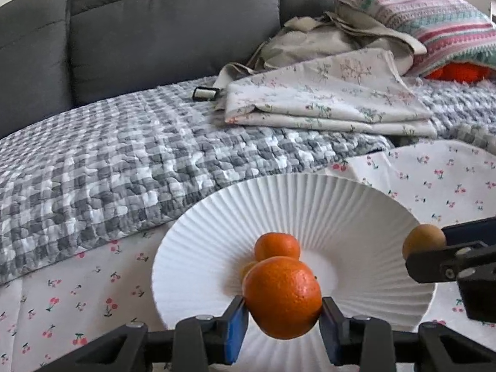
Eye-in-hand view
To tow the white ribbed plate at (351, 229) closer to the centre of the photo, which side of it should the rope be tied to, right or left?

left

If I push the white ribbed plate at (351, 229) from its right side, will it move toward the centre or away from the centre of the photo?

toward the centre

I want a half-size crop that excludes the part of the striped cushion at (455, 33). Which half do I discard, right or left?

right

